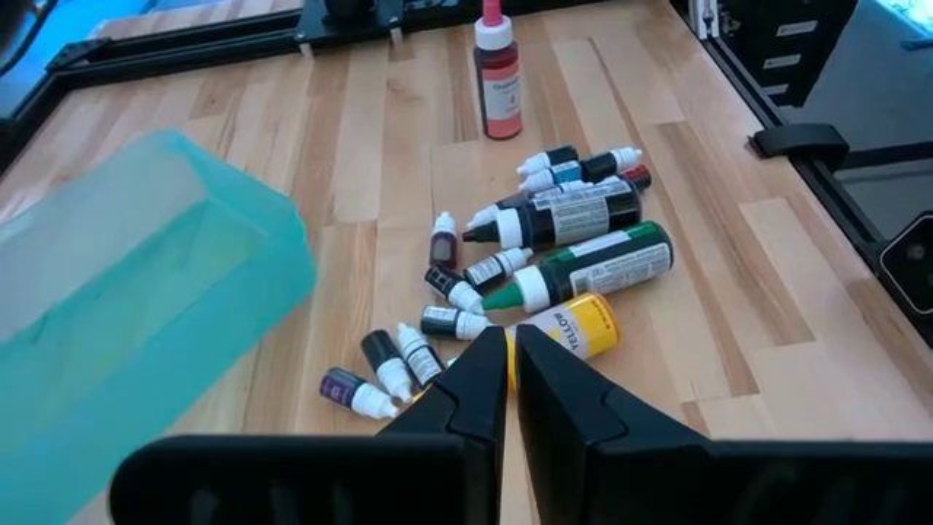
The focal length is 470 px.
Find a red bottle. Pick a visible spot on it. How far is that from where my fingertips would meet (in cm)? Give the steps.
Where the fingertips would meet: at (513, 349), depth ≈ 11.0 cm
Red bottle: at (497, 48), depth ≈ 35.5 cm
Ahead = object depth - fingertip depth = 35.5 - 11.0 = 24.5 cm
Right of the fingertips ≈ 1.1 cm
Down from the fingertips ≈ -18.3 cm
Distance = √(ahead² + right² + down²) = √(24.5² + 1.1² + (-18.3)²) = 30.6 cm
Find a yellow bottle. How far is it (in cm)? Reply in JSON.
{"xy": [578, 323], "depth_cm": 25.9}
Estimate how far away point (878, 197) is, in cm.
141.0
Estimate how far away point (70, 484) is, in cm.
25.2
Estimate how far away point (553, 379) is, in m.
0.077
